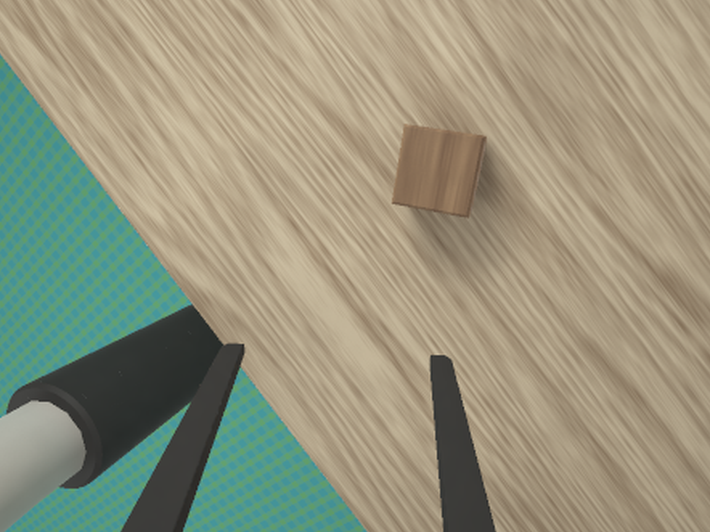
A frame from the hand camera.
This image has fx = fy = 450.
Pixel column 465, row 233 — depth? [cm] Number only.
=> 24.8
The block @ column 439, row 169 — depth? [cm] Number only.
=> 20.8
Pixel column 307, row 167 — depth? [cm] Number only.
=> 26.6
Pixel column 217, row 4 — depth? [cm] Number only.
=> 26.0
Pixel column 111, row 171 — depth? [cm] Number only.
=> 30.7
Pixel column 481, row 386 — depth? [cm] Number only.
=> 26.5
Range to pixel column 693, row 71? [cm] Number only.
=> 20.1
For this image, determine the depth of pixel column 457, row 82. [cm] Number only.
=> 23.2
